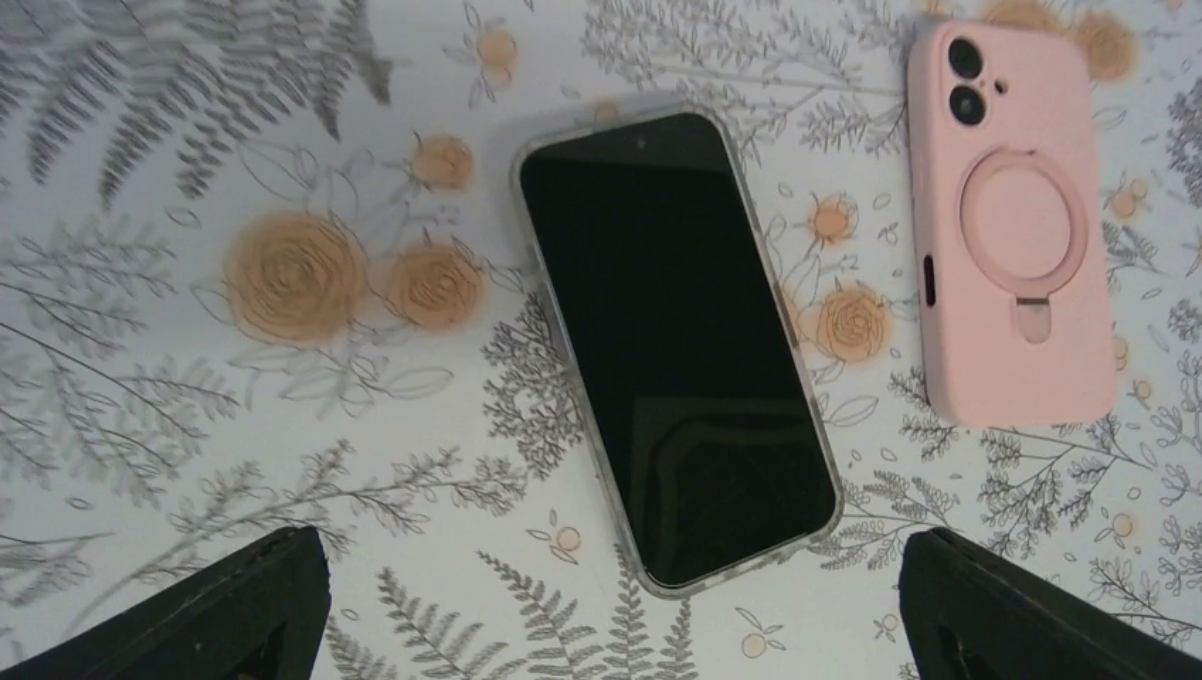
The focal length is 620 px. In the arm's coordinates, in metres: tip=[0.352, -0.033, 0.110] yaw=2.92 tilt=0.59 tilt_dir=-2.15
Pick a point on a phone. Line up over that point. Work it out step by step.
Phone: pixel (695, 395)
Going straight down, the gripper lands at: (543, 483)
Offset right in the picture ≈ 0.047 m
Offset up in the picture ≈ 0.026 m
Picture right, in the arm's axes = (cos(yaw), sin(yaw)) = (cos(2.92), sin(2.92)) = (-0.976, 0.220)
Picture up, in the arm's axes = (-sin(yaw), cos(yaw)) = (-0.220, -0.976)
Move = offset right × picture right + offset up × picture up = 0.047 × (-0.976, 0.220) + 0.026 × (-0.220, -0.976) = (-0.052, -0.015) m
New position = tip + move = (0.352, -0.033) + (-0.052, -0.015) = (0.300, -0.048) m
Length of the move = √((-0.052)² + (-0.015)²) = 0.054 m
Lined up before moving (within 0.02 m)? 0.054 ≥ 0.02, so no
